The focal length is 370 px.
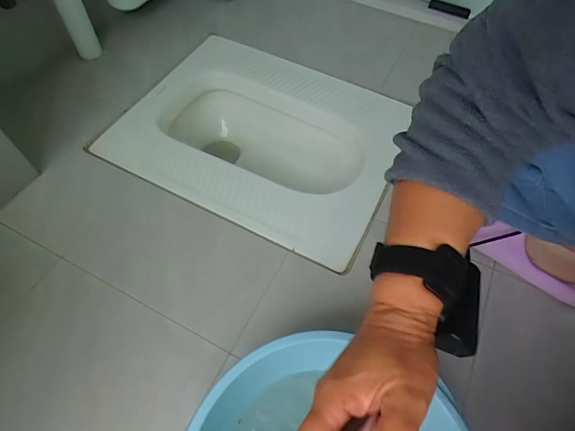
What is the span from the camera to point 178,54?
871mm

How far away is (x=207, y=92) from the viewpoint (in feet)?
2.793

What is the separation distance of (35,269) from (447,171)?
0.589m

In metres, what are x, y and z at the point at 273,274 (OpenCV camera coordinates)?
(-0.021, 0.091, 0.560)

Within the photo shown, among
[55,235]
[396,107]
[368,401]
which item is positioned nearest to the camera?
[368,401]

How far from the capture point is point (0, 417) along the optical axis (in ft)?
1.472

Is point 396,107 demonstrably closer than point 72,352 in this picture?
No

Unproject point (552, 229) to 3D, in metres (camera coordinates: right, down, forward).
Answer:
(0.349, 0.019, 0.483)

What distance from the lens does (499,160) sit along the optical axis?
26.2cm

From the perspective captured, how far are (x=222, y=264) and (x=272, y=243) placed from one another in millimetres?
86

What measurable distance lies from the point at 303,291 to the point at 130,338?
24.9 centimetres

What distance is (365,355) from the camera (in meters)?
0.226

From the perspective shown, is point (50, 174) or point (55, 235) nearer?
point (55, 235)

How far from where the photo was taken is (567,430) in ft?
1.514

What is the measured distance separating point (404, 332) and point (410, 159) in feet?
0.409

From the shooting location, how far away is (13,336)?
0.504 meters

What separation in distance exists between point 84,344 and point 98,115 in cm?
47.2

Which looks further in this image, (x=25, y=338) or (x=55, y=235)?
(x=55, y=235)

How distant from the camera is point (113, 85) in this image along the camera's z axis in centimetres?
80.7

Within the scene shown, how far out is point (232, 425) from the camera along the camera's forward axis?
1.420ft

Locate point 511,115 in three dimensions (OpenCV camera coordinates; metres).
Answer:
(0.151, -0.067, 0.247)

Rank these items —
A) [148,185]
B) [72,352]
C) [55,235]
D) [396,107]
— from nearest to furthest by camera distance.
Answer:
[72,352] < [55,235] < [148,185] < [396,107]

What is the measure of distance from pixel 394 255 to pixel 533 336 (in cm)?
40.9
